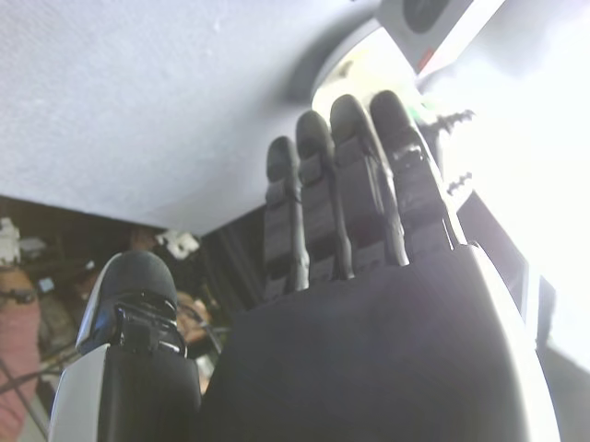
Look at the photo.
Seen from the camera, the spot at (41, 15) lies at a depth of 0.16 m.
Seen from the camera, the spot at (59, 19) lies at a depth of 0.16 m.
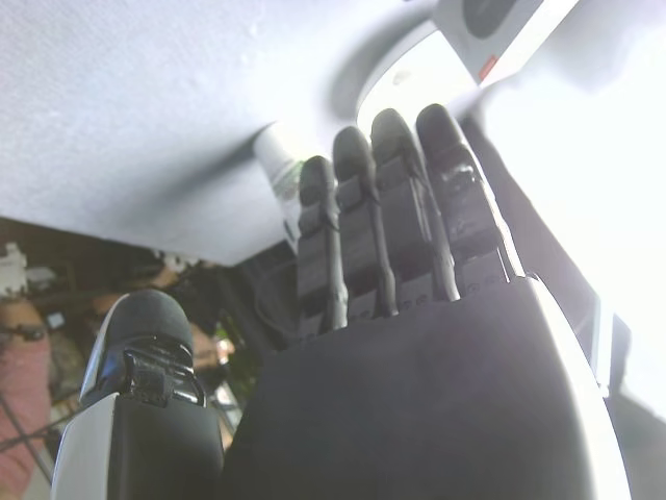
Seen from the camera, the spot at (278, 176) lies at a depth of 0.34 m.
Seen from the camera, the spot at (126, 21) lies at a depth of 0.18 m.
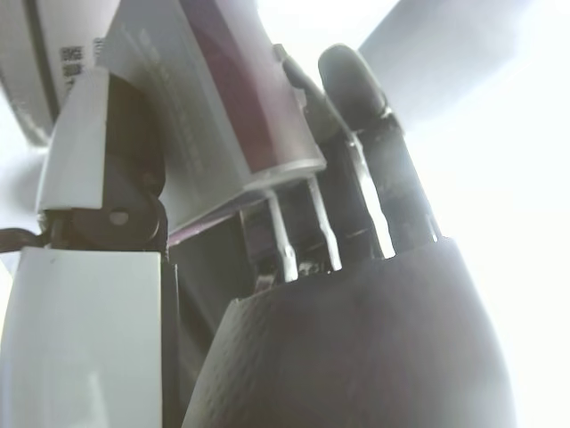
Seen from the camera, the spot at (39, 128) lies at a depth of 0.14 m.
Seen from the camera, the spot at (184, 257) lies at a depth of 0.87 m.
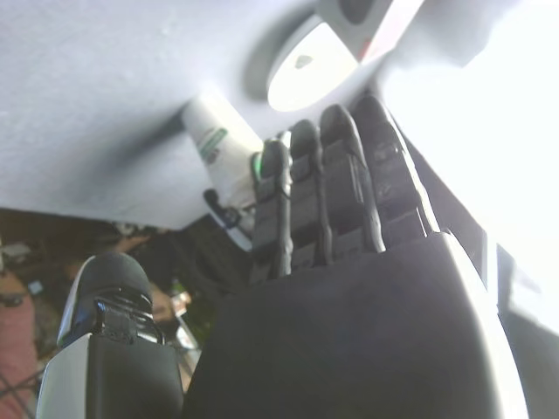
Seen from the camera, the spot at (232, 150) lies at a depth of 0.33 m.
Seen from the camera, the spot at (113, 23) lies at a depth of 0.20 m.
